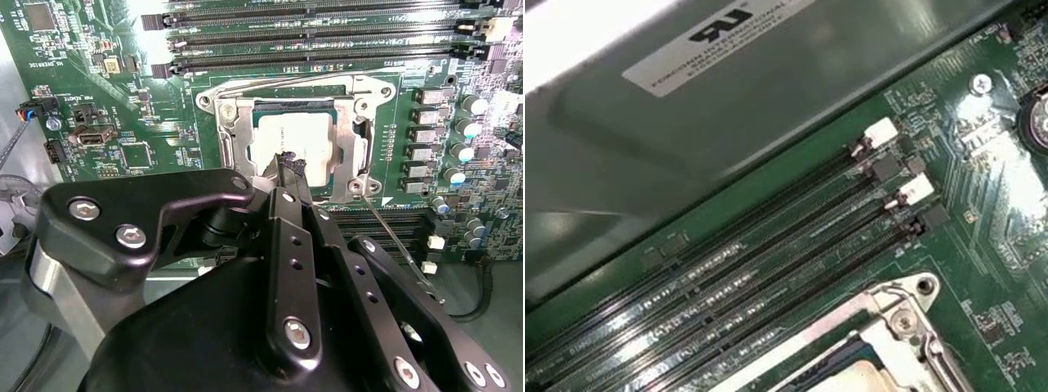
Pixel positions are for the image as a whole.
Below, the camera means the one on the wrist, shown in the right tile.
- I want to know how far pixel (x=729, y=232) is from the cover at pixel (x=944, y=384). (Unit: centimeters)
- Approximately 8.5 centimeters.
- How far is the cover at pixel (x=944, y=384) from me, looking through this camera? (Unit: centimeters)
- Estimated at 17.9 centimeters.
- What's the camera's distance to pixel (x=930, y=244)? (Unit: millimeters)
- Close to 188 millimeters.
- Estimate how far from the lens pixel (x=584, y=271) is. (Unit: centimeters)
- Roughly 19.7 centimeters.
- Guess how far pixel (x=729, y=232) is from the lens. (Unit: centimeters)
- About 19.2 centimeters from the camera.
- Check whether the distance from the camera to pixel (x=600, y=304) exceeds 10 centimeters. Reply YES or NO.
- YES
